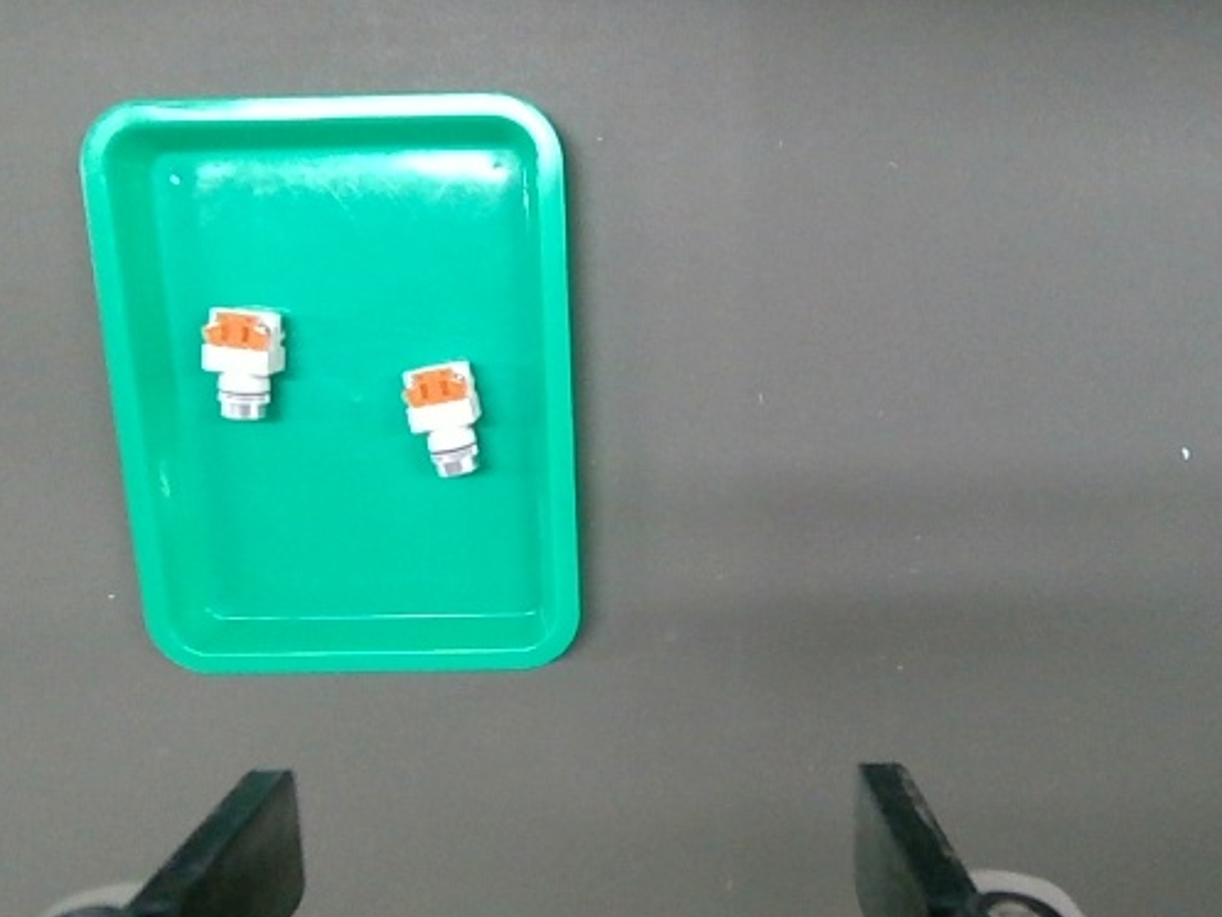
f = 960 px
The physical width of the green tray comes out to 26.7 cm.
